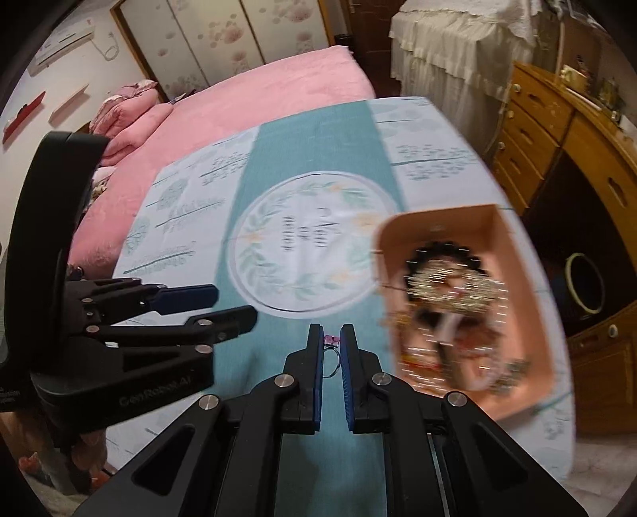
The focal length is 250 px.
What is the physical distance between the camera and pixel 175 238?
329 mm

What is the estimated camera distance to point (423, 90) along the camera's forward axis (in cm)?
109.1

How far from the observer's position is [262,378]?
20.8 cm

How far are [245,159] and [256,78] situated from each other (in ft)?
4.306

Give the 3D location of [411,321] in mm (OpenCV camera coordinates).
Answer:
(69, 40, 196)

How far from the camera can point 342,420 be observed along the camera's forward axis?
179mm

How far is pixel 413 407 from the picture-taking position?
0.064 meters

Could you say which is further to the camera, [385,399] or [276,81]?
[276,81]

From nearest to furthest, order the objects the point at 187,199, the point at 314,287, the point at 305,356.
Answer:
the point at 305,356
the point at 314,287
the point at 187,199

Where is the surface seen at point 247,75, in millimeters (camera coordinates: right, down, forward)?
(-596, -1445, 1263)

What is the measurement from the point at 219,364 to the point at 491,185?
0.393 metres

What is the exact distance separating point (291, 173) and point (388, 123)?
196 mm

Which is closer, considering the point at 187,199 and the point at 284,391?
the point at 284,391

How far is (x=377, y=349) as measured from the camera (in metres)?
0.202

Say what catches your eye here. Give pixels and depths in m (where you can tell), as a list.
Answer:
- pink jewelry tray [529, 318]: 0.153 m
- pink stone [329, 340]
- gold brooch [450, 286]: 0.209 m
- pink bed [258, 92]: 0.931 m

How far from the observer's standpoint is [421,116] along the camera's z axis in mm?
353

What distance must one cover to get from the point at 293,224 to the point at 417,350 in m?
0.194

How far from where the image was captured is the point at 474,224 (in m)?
0.209
